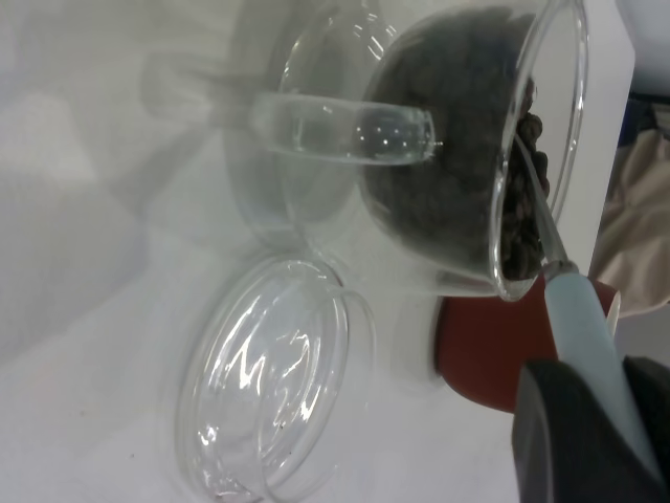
Query: Distance to the spot at pixel x=398, y=450 exceeds distance to the beans located at x=519, y=225 by how much? (Unit: cm) Digits only.
Result: 18.3
Query: How far is the spot at pixel x=156, y=166 from me, looking through this camera? (Unit: cm) Digits only.
Result: 16.6
Query: what's the real distance the spot at pixel x=201, y=357 to the beans located at x=519, y=225
(Unit: cm) Digits only.
Result: 10.4
